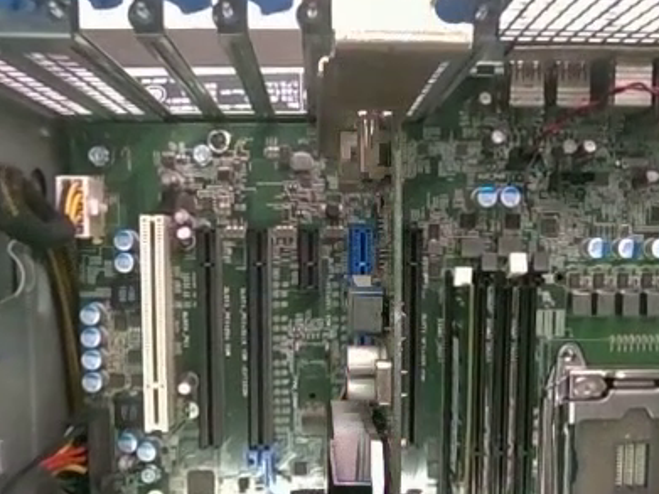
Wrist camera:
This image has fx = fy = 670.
I'd like the distance from the camera to the spot at pixel [263, 452]. Measure in inches.
Answer: Roughly 10.5 inches.
the depth at the spot at pixel [312, 273] (inches)?
Answer: It's 10.5 inches away.
How far is it from the spot at pixel [479, 343] over to the spot at pixel [14, 247] (inches)?
Answer: They're about 7.1 inches apart.
Determine whether the spot at pixel [145, 253] is located at a distance greater than 8 inches from the camera.
Answer: Yes.
As seen in the photo, which lies farther from the camera: the spot at pixel [66, 402] or the spot at pixel [14, 247]?
Answer: The spot at pixel [66, 402], by depth.
